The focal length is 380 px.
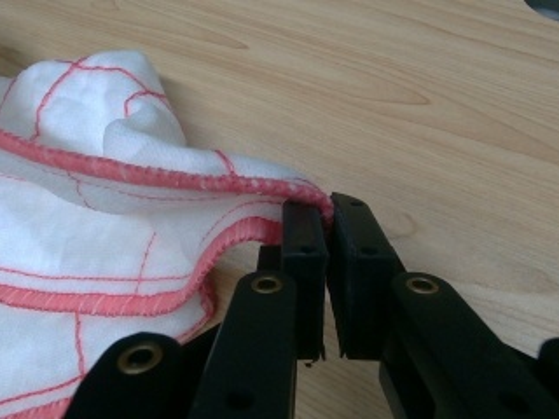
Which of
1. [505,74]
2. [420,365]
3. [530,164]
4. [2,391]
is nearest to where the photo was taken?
[420,365]

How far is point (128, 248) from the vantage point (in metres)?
0.135

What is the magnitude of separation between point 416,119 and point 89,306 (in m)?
0.149

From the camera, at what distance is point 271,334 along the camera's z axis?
0.061 meters

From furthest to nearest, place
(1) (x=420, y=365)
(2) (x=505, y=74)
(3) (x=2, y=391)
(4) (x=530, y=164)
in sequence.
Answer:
(2) (x=505, y=74), (4) (x=530, y=164), (3) (x=2, y=391), (1) (x=420, y=365)

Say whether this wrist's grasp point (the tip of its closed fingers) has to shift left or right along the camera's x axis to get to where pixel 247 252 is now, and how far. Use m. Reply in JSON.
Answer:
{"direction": "left", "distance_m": 0.022}

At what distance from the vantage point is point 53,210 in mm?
142

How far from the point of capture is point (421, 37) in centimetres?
19.2

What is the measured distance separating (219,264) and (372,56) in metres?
0.129

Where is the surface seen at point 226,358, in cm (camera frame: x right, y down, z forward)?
(-0.8, 2.2, 5.6)

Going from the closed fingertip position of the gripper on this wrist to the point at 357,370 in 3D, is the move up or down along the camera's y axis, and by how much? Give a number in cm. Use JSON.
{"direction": "down", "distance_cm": 4.5}

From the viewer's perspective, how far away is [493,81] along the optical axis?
0.573 ft

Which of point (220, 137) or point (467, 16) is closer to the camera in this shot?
point (220, 137)

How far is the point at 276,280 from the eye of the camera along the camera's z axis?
0.075 meters

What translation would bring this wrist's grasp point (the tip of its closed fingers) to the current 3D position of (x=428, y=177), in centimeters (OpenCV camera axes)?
(5.1, -2.2, 4.3)

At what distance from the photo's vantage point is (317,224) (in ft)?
0.303

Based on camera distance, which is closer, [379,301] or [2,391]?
[379,301]

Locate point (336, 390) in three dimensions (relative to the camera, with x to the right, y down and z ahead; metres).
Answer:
(0.018, 0.059, 0.123)

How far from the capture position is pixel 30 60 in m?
0.214

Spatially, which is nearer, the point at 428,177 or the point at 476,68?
the point at 428,177

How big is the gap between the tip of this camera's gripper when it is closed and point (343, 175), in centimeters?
5.5

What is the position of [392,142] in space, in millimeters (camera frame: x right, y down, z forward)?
(49, -29, 165)

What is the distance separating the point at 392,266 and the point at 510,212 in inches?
3.73

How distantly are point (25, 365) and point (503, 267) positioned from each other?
6.33 inches

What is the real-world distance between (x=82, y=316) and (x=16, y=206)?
0.052 metres

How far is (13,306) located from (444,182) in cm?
16.1

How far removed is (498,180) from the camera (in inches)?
5.95
